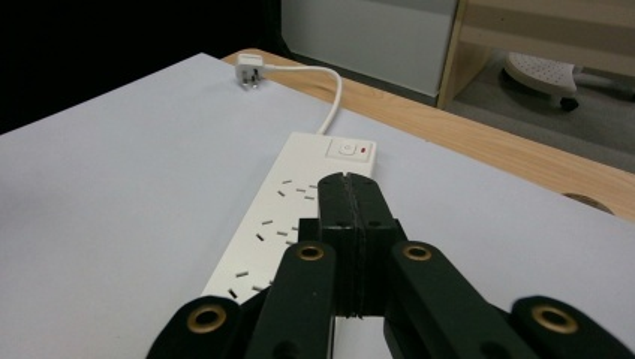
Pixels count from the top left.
Q1. Is the plug's width under 8 centimeters?
A1. Yep

Q2. Need the farther of the power strip and the plug from the camera.
A2. Farther: the plug

